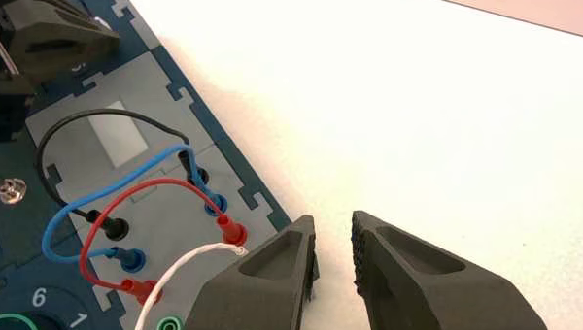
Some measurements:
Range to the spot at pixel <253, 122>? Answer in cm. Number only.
37.1

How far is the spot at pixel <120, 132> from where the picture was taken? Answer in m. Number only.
0.275

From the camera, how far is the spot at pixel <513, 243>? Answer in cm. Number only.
30.5

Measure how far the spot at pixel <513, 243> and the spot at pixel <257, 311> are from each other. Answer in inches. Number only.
11.5

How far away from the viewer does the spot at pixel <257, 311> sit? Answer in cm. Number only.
7.3

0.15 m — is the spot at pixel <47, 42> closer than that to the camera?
No.

